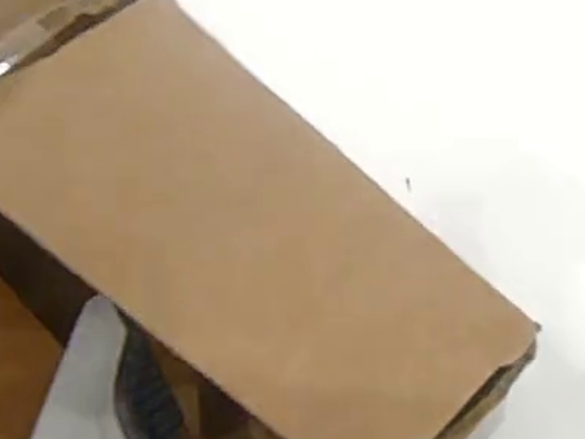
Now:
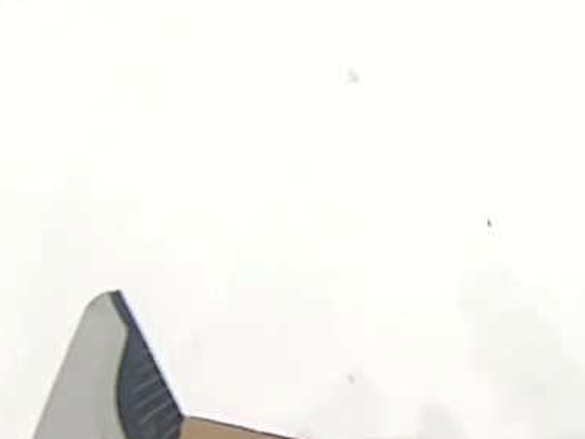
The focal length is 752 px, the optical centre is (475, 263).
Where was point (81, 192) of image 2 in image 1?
out of view
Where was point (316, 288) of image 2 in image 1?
[387, 69]
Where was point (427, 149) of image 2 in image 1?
out of view
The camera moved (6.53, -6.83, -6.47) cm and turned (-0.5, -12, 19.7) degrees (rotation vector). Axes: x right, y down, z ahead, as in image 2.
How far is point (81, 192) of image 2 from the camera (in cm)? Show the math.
Same point in image 1: out of view, so can't triangulate
Depth by eye ≈ 37.1 cm
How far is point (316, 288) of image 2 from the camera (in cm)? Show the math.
Same point in image 1: (387, 69)
Lens distortion: small
Corrected for the turn = (387, 69) rotated by (0.5, 12, -19.7) degrees = (481, 78)
Shift in y = 78 - 288 = -210 px
Pixels from centre = 78 - 263 = -185 px
Depth = (focal length * move down - pixels from centre * move ahead) / shift = (752 * (-6.83) - (-185) * (-6.47)) / (-210) = (-5136.16 - 1196.95) / (-210) = -6333.11 / (-210) = 30.2 cm
